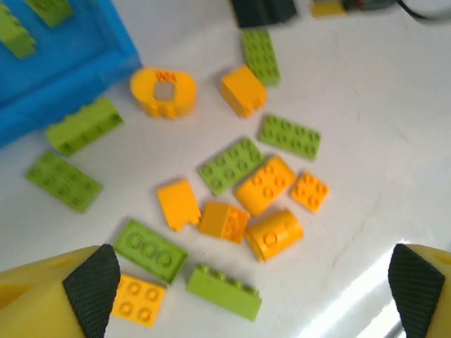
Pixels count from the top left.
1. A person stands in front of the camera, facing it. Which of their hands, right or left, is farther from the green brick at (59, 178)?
Left
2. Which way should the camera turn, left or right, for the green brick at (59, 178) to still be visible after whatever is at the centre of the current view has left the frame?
Left
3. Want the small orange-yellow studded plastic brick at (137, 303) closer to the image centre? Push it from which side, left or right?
Left
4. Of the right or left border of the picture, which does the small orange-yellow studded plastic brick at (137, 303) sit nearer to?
Left
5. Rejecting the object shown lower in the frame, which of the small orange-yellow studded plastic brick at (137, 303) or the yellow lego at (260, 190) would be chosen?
The yellow lego
